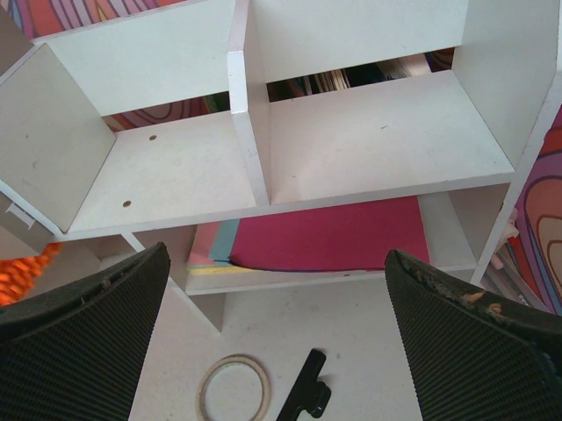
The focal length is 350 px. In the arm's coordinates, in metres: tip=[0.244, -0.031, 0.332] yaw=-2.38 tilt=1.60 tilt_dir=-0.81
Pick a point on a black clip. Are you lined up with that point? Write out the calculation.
Black clip: at (309, 395)
Going straight down, the gripper lands at: (305, 329)
Gap right in the image: about -0.033 m
Gap up in the image: about 0.023 m, ignoring height (the point only appears below the landing spot because of the viewpoint)
Image right, in the arm's axes = (cos(yaw), sin(yaw)) = (cos(-2.38), sin(-2.38)) = (-0.724, -0.690)
Image up, in the arm's axes = (-sin(yaw), cos(yaw)) = (0.690, -0.724)
Move = gap right * image right + gap up * image up = -0.033 * (-0.724, -0.690) + 0.023 * (0.690, -0.724) = (0.040, 0.006) m
Goal = tip + move = (0.244, -0.031) + (0.040, 0.006) = (0.284, -0.025) m
Length of the move = sqrt(0.040^2 + 0.006^2) = 0.040 m
Lined up (within 0.02 m)? 0.040 >= 0.02, so no
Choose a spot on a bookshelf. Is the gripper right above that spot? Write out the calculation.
Bookshelf: at (451, 138)
Going straight down, the gripper lands at: (305, 329)
Gap right in the image: about 0.127 m
Gap up in the image: about 0.148 m
Image right, in the arm's axes = (cos(yaw), sin(yaw)) = (cos(-2.38), sin(-2.38)) = (-0.724, -0.690)
Image up, in the arm's axes = (-sin(yaw), cos(yaw)) = (0.690, -0.724)
Move = gap right * image right + gap up * image up = 0.127 * (-0.724, -0.690) + 0.148 * (0.690, -0.724) = (0.010, -0.195) m
Goal = tip + move = (0.244, -0.031) + (0.010, -0.195) = (0.254, -0.226) m
Length of the move = sqrt(0.010^2 + (-0.195)^2) = 0.195 m
Lined up (within 0.02 m)? 0.195 >= 0.02, so no
